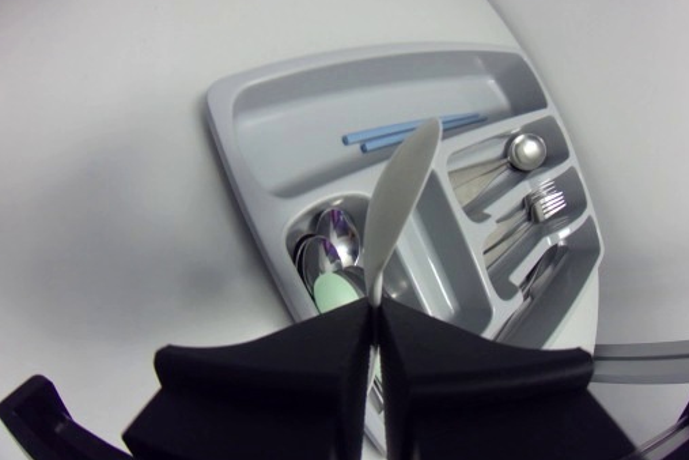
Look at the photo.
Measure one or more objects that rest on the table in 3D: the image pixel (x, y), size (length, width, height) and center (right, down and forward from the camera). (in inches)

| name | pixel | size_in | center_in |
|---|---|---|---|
| gray cutlery tray | [277, 129] | [14.2, 11.2, 2.1] | [4.6, -0.8, 9.4] |

